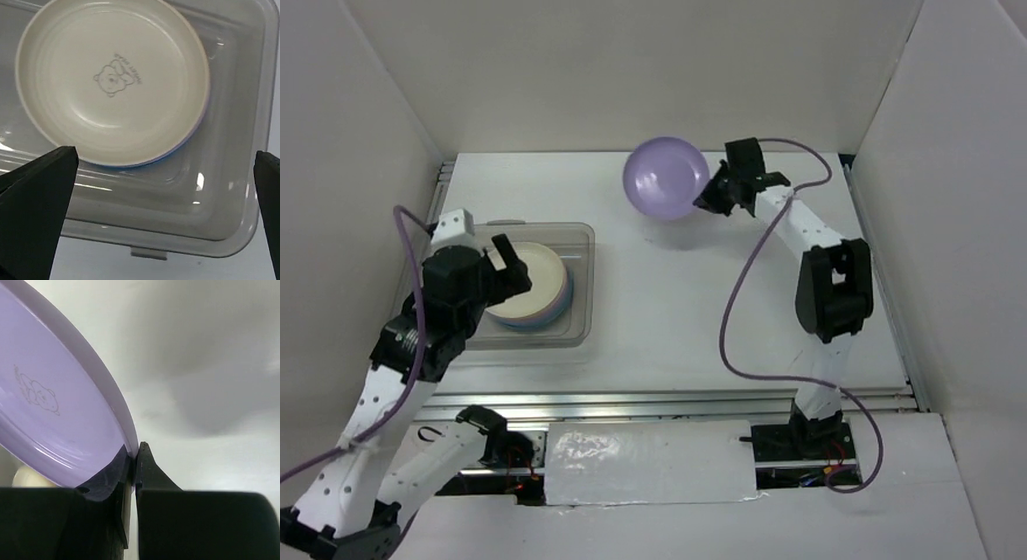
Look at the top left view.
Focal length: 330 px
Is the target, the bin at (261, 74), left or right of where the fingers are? Right.
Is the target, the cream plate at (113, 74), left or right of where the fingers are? Left.
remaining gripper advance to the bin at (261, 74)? Roughly 0.194 m.
